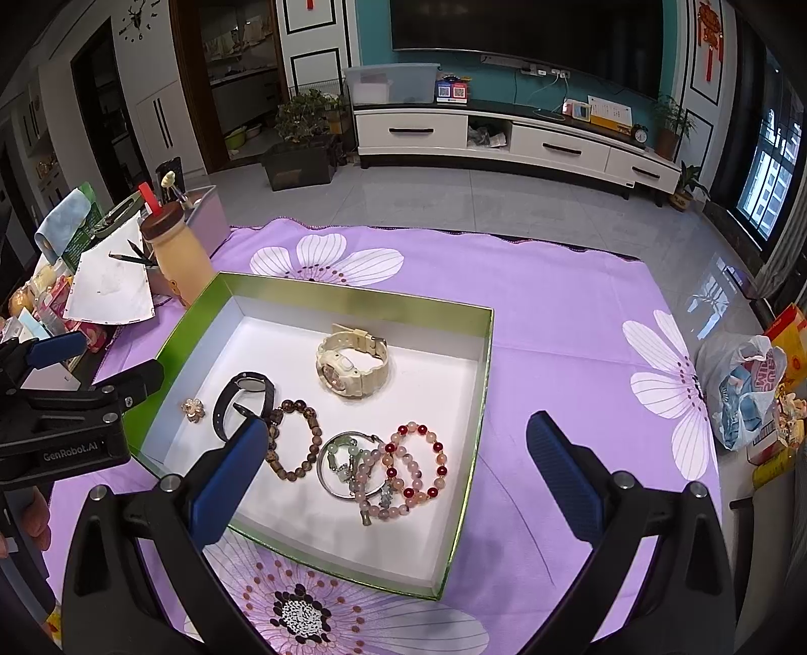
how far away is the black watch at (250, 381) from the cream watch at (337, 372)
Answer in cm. 8.8 centimeters
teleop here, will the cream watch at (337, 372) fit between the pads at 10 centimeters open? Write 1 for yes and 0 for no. 1
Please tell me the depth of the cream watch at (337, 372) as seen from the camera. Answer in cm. 24.5 centimeters
